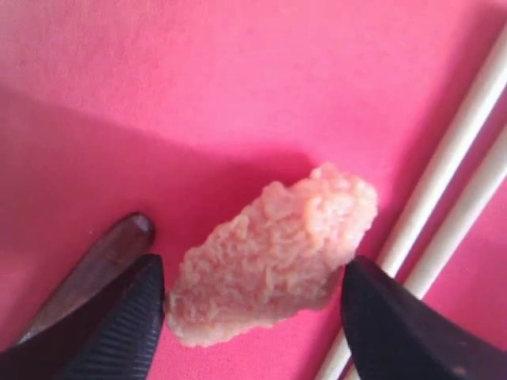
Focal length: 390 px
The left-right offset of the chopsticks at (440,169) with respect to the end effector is 52 mm right.
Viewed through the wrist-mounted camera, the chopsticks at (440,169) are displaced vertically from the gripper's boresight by 36 mm up.
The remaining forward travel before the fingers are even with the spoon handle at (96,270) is 9 mm.
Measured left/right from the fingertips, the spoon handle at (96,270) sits 52 mm left.
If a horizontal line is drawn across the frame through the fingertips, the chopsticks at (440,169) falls above it.
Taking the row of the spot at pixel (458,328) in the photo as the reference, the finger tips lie above it.
